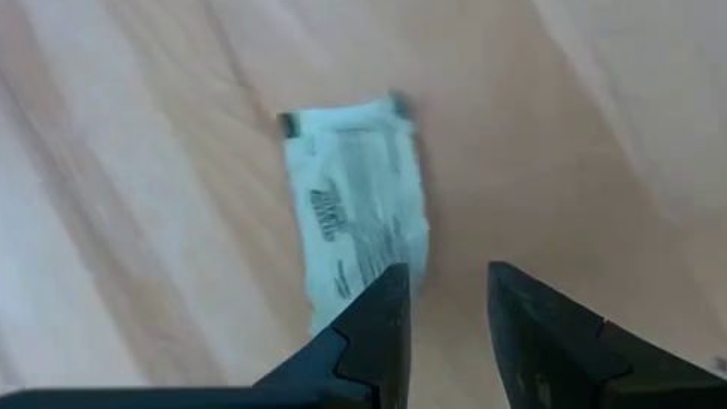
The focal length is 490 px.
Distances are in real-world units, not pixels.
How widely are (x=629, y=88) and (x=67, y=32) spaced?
145mm

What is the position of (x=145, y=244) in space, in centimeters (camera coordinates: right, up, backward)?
(-5.9, -1.1, -13.6)

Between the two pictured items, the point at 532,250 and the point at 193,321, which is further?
the point at 193,321

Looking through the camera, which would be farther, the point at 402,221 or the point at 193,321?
the point at 193,321

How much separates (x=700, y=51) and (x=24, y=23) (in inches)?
6.80

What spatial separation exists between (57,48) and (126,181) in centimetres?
4.3

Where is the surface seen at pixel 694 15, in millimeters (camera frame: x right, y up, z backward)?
(67, 38, -91)

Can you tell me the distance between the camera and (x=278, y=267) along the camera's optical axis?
124mm

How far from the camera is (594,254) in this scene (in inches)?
3.97

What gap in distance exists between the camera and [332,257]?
11.8 cm

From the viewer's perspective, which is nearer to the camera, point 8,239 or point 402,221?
point 402,221

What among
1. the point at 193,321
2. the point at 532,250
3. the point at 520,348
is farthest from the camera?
the point at 193,321

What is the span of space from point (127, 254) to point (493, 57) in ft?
0.358

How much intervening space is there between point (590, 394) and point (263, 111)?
9.5 centimetres

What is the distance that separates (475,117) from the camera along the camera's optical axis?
106 mm

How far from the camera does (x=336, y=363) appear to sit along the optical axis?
0.210 ft

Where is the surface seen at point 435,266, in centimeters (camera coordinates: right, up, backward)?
(1.7, -1.4, -11.2)

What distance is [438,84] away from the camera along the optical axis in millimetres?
108

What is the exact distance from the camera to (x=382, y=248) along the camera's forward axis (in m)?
0.114

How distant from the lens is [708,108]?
92mm

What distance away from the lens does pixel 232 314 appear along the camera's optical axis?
12.9 centimetres

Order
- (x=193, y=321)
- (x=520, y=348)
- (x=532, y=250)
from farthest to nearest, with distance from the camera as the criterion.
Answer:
(x=193, y=321)
(x=532, y=250)
(x=520, y=348)
